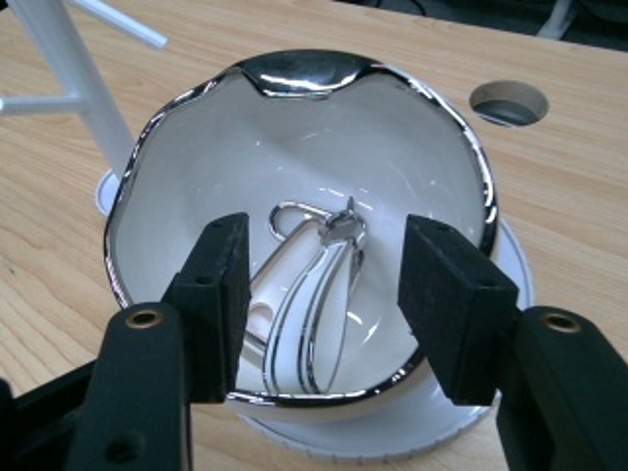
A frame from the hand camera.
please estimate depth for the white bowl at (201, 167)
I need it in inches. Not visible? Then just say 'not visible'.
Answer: about 7.4 inches
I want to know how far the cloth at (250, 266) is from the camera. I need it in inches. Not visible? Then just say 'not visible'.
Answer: not visible
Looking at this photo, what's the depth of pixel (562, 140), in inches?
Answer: about 10.6 inches
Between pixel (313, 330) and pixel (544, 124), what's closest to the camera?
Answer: pixel (313, 330)
